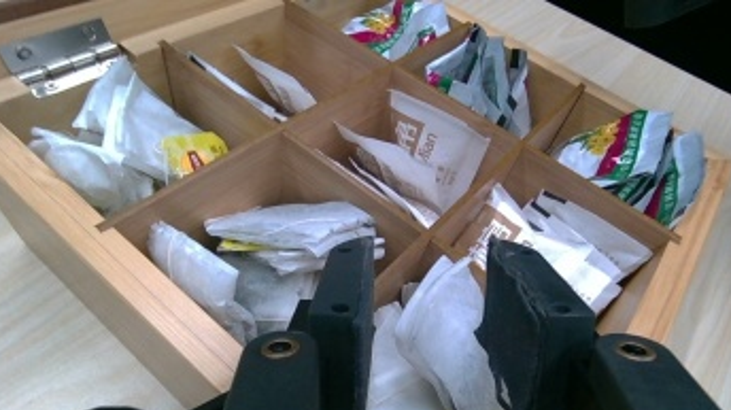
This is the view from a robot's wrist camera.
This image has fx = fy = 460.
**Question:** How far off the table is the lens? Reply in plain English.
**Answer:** The camera is at 191 millimeters.

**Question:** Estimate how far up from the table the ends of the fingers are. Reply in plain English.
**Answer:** The tips are 98 millimeters up.

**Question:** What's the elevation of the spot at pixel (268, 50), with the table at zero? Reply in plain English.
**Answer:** Its height is 55 millimeters.

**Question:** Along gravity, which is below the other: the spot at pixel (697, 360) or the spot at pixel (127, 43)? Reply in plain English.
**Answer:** It's the spot at pixel (697, 360).

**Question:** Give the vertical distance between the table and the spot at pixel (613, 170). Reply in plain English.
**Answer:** Its height is 70 millimeters.

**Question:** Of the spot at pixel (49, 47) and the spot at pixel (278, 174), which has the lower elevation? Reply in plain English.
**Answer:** It's the spot at pixel (278, 174).

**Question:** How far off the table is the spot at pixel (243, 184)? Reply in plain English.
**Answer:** Its height is 61 millimeters.

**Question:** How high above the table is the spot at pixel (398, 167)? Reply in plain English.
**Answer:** It's 61 millimeters up.

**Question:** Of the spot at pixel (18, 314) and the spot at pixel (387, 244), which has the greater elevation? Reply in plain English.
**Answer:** It's the spot at pixel (387, 244).

